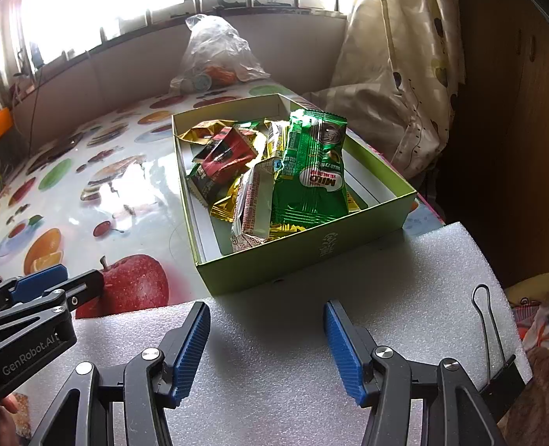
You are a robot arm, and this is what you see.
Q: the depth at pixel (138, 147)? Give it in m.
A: 0.294 meters.
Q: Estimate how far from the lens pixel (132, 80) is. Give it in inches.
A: 19.6 inches.
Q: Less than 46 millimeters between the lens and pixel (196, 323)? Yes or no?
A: No.
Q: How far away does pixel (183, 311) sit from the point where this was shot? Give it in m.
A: 0.125 meters.
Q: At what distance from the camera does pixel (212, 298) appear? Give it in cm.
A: 13.1 centimeters.
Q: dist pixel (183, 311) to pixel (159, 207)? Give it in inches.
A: 4.3 inches.
